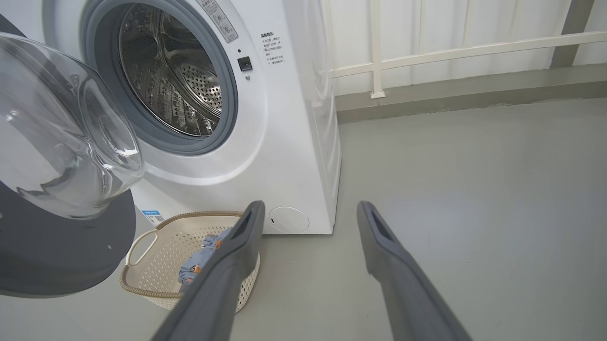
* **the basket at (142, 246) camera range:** 551 mm
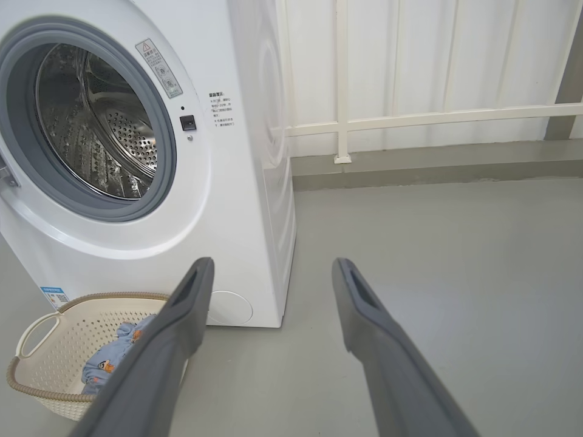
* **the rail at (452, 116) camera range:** 1130 mm
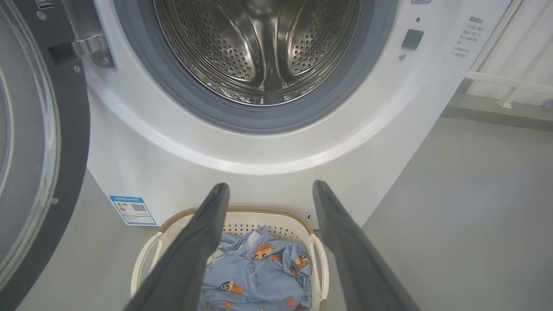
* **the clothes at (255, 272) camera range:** 373 mm
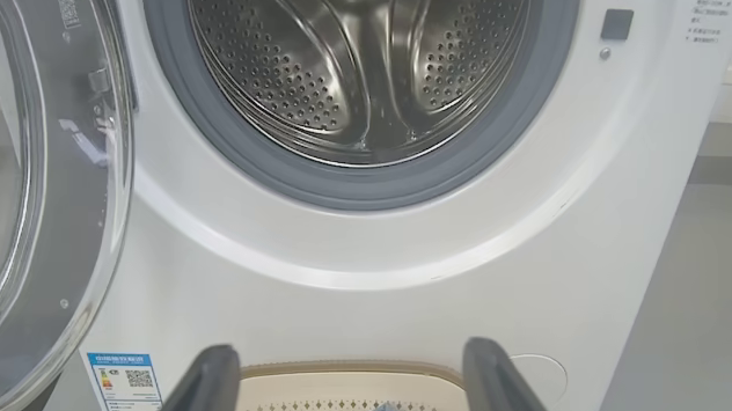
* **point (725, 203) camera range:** 1199 mm
